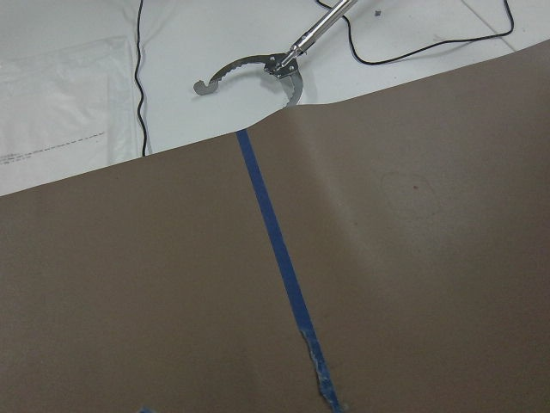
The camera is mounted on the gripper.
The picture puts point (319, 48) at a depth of 60.2 cm.
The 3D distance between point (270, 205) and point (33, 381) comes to 21.0 cm.
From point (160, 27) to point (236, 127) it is 28.0 cm.
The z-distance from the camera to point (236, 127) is 53.2 cm.
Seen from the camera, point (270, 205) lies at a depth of 33.1 cm.
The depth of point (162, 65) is 61.6 cm.
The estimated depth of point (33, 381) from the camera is 27.2 cm.
